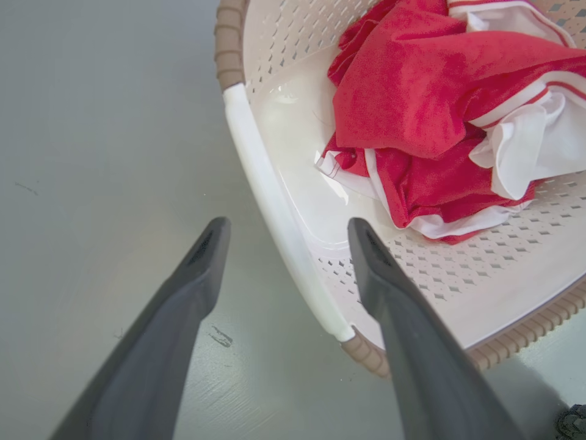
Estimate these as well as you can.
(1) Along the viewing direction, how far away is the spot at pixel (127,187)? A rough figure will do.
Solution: About 24 cm
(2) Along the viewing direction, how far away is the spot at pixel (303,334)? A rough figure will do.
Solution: About 30 cm
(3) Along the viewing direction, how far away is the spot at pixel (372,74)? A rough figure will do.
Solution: About 19 cm
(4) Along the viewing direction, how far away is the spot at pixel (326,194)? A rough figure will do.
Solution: About 26 cm
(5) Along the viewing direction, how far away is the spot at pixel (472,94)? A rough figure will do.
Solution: About 19 cm
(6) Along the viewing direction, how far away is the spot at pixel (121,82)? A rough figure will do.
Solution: About 23 cm
